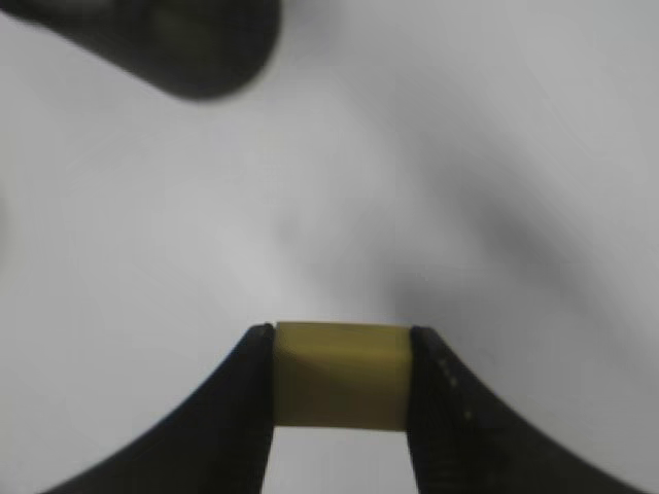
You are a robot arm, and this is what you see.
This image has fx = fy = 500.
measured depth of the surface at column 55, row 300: 261 mm
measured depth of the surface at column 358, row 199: 241 mm
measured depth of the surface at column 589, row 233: 229 mm
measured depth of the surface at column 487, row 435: 75 mm
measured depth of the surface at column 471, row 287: 237 mm
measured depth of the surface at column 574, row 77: 226 mm
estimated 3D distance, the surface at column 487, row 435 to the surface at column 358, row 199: 172 mm
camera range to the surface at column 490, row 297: 236 mm
